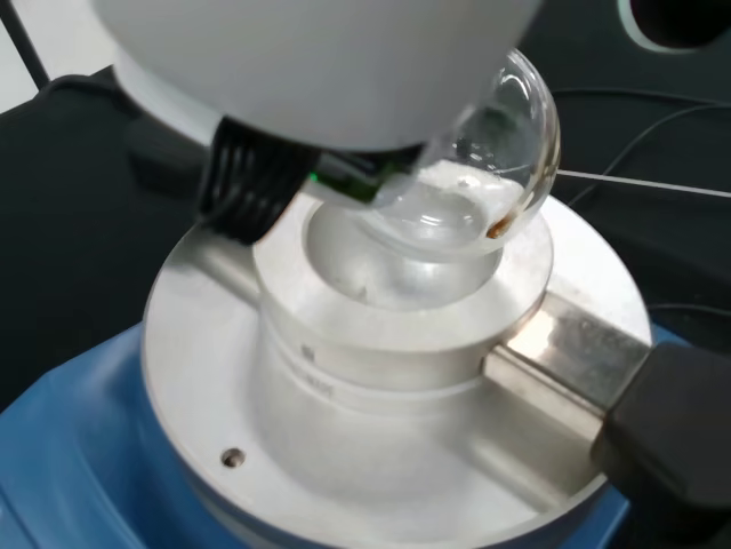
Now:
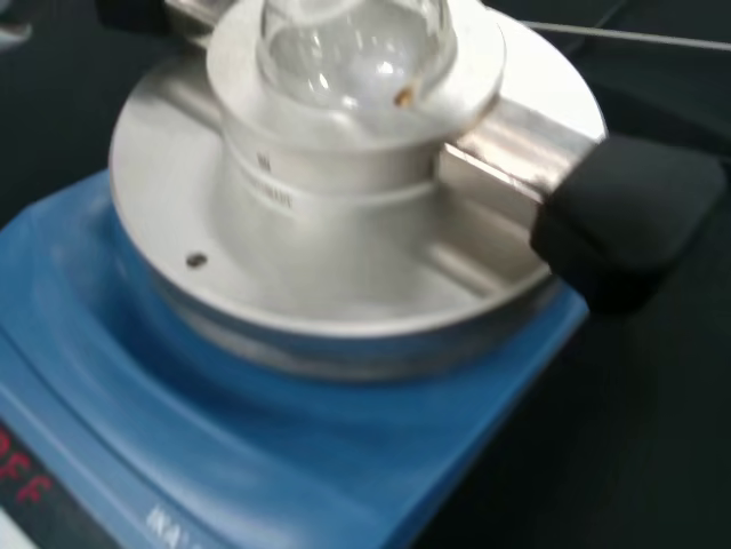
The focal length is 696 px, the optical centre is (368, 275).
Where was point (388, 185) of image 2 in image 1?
[438, 383]
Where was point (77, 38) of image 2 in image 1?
[94, 166]
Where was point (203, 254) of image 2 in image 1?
[240, 450]
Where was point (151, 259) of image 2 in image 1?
[184, 453]
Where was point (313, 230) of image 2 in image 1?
[355, 423]
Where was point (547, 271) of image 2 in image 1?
[603, 481]
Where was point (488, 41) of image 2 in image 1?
[535, 235]
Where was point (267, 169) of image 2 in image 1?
[311, 359]
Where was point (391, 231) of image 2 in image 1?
[436, 427]
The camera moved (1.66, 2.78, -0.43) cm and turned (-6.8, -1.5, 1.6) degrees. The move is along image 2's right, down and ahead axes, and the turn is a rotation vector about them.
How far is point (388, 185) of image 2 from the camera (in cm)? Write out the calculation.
In image 1: (438, 383)
Lens distortion: small
Without the rotation = (438, 383) rotated by (6.8, 1.5, -1.6) degrees = (457, 298)
Shift in y = 298 - 185 = 113 px
Pixels from centre = 298 - 275 = 23 px
Depth = (focal length * move down - pixels from centre * move ahead) / shift = (696 * 2.78 - 23 * (-0.43)) / 113 = (1934.88 - (-9.89)) / 113 = 1944.77 / 113 = 17.2 cm
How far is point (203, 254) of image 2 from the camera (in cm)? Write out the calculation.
In image 1: (240, 450)
Lens distortion: small
Without the rotation = (240, 450) rotated by (6.8, 1.5, -1.6) degrees = (265, 367)
Shift in y = 367 - 254 = 113 px
Pixels from centre = 367 - 275 = 92 px
Depth = (focal length * move down - pixels from centre * move ahead) / shift = (696 * 2.78 - 92 * (-0.43)) / 113 = (1934.88 - (-39.56)) / 113 = 1974.44 / 113 = 17.5 cm
